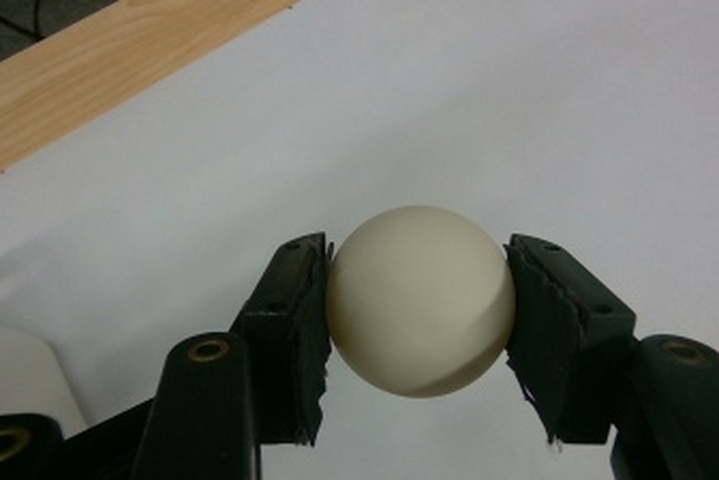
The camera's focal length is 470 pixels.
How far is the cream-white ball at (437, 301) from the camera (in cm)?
9.5
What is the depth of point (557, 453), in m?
0.219
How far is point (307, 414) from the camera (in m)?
0.080
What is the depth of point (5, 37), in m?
1.130
